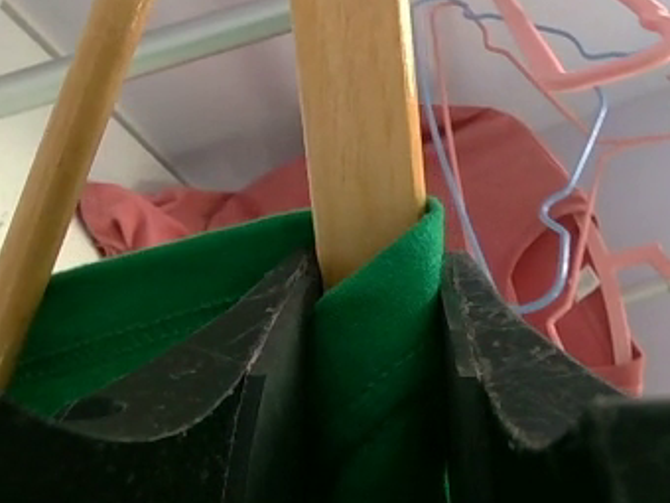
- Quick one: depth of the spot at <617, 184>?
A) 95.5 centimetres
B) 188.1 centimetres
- A
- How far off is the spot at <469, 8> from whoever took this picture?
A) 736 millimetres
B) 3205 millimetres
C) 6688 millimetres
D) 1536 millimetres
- A
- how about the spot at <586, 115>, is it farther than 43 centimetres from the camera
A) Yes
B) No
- A
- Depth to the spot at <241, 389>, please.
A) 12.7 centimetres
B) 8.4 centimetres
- B
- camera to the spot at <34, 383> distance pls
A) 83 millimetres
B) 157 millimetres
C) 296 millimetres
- B
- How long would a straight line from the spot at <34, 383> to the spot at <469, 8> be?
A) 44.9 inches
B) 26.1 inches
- B
